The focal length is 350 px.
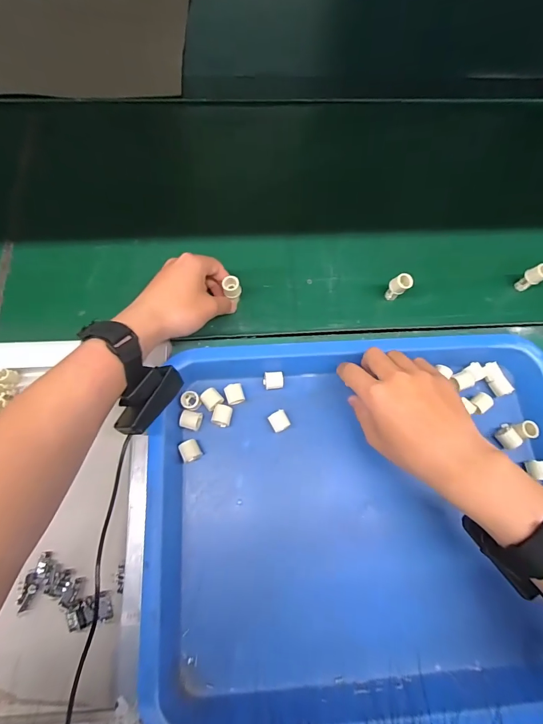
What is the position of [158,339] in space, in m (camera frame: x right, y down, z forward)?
(-0.106, -0.021, 0.330)

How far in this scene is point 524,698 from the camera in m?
0.299

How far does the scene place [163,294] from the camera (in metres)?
0.338

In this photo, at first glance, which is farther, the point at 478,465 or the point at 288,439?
the point at 288,439

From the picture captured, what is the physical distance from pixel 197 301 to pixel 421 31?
1.064 metres

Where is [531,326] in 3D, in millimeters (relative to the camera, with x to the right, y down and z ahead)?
(321, -44, 436)

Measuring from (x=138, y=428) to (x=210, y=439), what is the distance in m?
0.092

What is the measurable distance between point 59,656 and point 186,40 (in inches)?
34.09

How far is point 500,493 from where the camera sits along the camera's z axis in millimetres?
262

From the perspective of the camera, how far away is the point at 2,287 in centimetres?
43.4

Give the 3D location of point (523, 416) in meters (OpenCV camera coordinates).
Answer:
(0.287, 0.061, 0.402)

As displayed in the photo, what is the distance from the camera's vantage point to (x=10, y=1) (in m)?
0.609

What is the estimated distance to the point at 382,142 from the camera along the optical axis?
68.4cm

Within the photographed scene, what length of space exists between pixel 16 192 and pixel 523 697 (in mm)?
771

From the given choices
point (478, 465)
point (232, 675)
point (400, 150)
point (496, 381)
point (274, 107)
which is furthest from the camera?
point (400, 150)

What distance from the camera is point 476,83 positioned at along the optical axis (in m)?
0.949

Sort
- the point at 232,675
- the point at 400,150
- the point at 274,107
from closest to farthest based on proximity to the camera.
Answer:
the point at 232,675, the point at 274,107, the point at 400,150

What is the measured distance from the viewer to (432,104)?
0.649 meters

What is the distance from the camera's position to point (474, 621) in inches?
12.98

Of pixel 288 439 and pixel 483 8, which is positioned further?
pixel 483 8

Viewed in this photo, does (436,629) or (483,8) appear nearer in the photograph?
(436,629)

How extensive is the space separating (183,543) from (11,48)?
2.651 ft

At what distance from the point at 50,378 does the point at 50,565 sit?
0.669 ft
